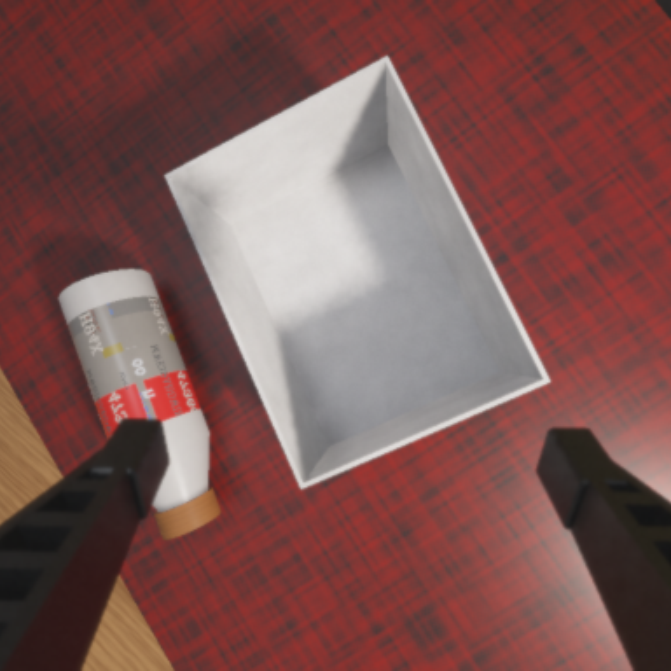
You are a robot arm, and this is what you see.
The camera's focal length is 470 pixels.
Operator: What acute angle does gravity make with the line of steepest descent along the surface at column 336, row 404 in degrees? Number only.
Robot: 90
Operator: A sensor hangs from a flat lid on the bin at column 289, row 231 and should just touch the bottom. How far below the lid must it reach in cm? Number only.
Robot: 7
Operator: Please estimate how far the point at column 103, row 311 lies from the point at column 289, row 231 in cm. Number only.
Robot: 10
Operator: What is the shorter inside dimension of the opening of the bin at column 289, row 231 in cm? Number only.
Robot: 10
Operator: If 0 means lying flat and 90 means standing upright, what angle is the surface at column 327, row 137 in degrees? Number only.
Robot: 90
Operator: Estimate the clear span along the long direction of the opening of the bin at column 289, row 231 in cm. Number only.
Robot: 13
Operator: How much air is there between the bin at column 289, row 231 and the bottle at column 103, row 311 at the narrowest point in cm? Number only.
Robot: 5
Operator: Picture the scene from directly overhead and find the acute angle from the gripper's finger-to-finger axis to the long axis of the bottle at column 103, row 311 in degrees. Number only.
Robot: 67
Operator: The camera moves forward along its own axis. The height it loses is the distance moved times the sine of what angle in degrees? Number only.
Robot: 82
